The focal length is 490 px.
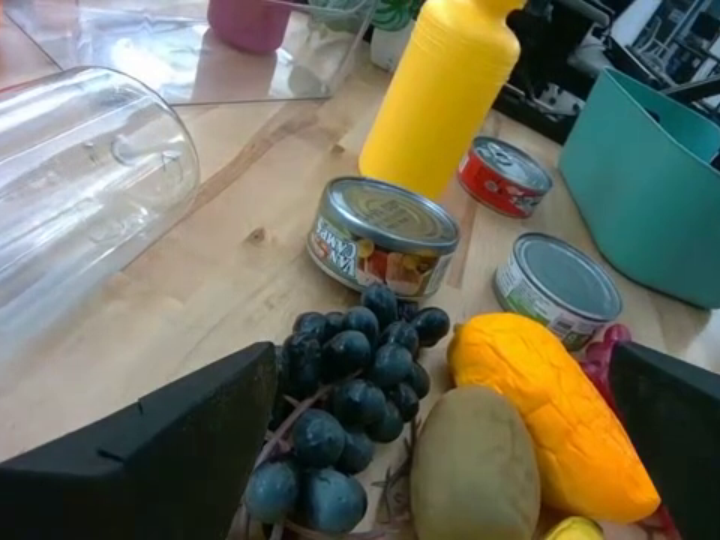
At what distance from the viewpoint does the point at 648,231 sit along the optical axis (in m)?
0.40

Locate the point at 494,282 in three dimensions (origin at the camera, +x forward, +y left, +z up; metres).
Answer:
(0.337, -0.095, -0.009)

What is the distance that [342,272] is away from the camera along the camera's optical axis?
0.26m

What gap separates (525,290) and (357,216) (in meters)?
0.12

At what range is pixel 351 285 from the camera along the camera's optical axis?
0.26m

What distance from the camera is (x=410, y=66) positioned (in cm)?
32.1

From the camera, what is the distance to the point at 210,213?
28.5cm

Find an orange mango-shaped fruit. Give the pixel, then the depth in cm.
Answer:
(557, 407), 20.3 cm

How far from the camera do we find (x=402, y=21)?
55.1 cm

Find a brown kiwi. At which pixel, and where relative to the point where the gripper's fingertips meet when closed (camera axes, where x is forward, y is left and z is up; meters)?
(474, 465), offset (0.061, -0.021, -0.050)

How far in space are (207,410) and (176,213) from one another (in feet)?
0.67

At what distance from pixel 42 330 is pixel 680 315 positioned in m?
0.47

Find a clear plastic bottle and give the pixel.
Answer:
[24, 165]

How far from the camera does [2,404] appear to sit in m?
0.17

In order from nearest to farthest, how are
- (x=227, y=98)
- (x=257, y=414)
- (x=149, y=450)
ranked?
1. (x=149, y=450)
2. (x=257, y=414)
3. (x=227, y=98)

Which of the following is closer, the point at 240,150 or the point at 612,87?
the point at 240,150

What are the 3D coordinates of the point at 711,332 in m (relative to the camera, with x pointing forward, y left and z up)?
(0.416, -0.324, -0.057)

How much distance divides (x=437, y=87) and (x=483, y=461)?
234 millimetres

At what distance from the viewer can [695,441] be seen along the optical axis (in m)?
0.08

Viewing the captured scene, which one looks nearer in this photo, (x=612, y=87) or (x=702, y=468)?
(x=702, y=468)
